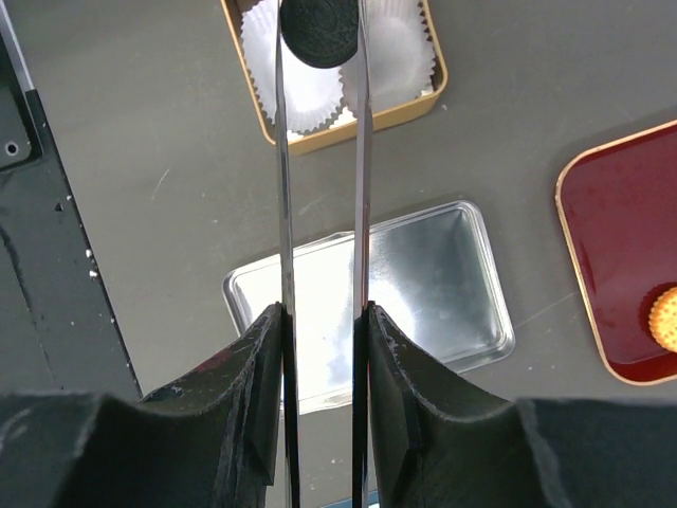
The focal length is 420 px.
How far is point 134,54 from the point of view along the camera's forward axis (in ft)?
0.983

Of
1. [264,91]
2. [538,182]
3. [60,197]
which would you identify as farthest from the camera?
[60,197]

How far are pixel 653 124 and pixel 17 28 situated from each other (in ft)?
1.508

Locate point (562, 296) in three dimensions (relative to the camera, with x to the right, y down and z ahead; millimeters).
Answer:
(163, 29, 300)

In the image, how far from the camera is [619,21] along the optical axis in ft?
0.904

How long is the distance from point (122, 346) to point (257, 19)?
0.854ft

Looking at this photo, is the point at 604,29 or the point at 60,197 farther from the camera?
the point at 60,197

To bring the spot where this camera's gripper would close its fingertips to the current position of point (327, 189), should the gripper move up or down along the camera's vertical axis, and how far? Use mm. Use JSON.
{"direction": "up", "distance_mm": 69}

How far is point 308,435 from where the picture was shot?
1.069 feet

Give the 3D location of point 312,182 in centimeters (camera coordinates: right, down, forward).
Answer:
(-1.9, -5.4, 30.2)

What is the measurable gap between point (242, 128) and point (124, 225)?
11.8 cm

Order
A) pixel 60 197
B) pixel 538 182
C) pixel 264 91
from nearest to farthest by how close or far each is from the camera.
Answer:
pixel 264 91
pixel 538 182
pixel 60 197

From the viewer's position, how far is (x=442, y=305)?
12.05 inches

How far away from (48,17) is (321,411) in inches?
14.03

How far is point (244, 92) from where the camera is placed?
0.297 m

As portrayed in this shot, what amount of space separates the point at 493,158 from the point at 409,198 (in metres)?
0.065

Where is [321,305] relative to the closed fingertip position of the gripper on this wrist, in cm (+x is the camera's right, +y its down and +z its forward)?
(-0.9, 1.6, 16.3)

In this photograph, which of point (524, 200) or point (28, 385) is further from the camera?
point (28, 385)

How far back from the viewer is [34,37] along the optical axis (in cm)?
30.3

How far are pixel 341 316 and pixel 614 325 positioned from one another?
0.650 ft

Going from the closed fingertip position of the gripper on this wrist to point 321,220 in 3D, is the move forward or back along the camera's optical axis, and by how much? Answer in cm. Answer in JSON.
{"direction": "forward", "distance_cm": 15.6}

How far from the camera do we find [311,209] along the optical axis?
0.304 meters

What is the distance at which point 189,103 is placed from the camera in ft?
0.988

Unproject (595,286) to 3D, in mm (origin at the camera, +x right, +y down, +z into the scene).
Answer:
(184, 21, 295)

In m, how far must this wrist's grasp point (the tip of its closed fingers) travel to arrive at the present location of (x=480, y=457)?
0.119

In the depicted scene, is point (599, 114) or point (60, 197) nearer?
point (599, 114)

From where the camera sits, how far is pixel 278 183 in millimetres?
302
